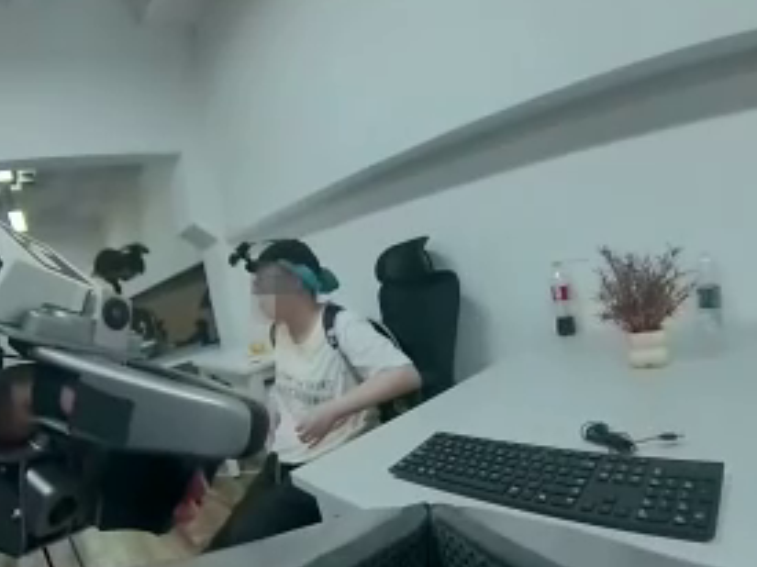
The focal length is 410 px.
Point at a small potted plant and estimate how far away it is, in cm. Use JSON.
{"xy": [645, 290], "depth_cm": 82.3}
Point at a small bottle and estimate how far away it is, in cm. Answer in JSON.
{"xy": [560, 279], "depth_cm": 127.0}
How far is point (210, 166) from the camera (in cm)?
246.4
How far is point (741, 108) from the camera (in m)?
0.88
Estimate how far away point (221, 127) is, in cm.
227.2
